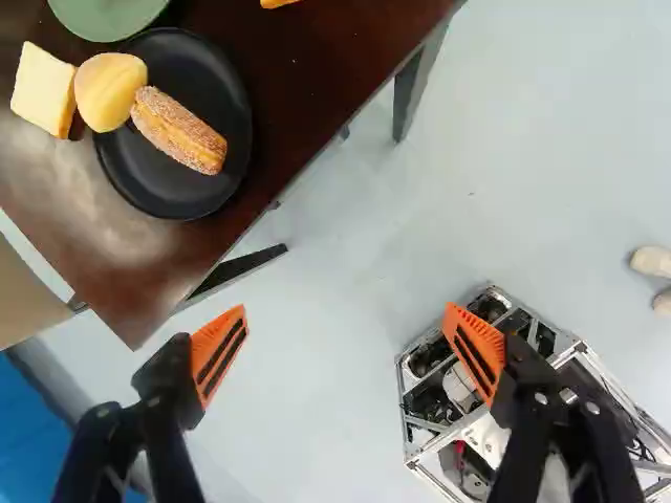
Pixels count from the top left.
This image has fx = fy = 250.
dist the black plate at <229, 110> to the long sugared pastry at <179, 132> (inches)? approximately 2.9 in
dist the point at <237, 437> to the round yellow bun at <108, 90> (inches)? approximately 68.4 in
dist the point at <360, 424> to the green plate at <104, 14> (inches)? approximately 65.3 in
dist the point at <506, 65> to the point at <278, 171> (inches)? approximately 42.2 in
